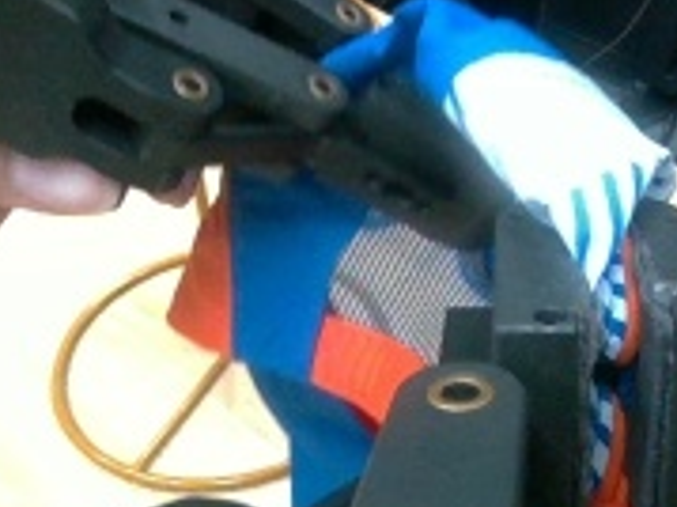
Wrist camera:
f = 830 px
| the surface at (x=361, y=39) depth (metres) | 0.149 |
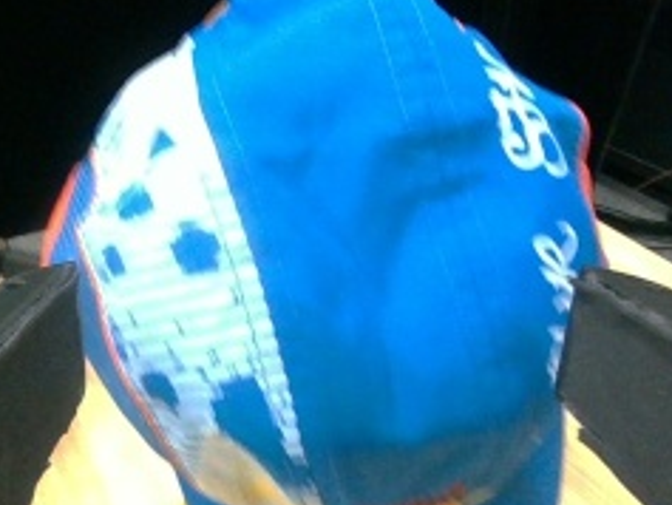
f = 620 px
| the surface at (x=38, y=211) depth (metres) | 1.142 |
